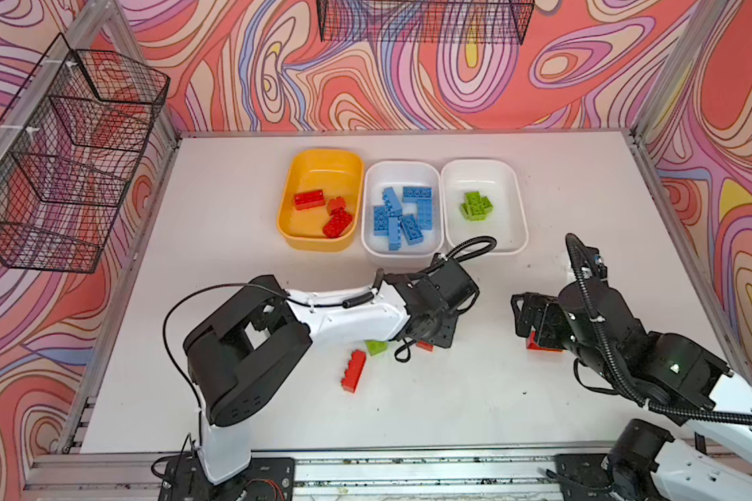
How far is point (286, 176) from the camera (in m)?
1.079
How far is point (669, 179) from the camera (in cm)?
118.6
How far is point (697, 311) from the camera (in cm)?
94.6
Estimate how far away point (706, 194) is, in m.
1.029
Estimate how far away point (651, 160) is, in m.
1.257
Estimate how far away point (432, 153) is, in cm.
125.0
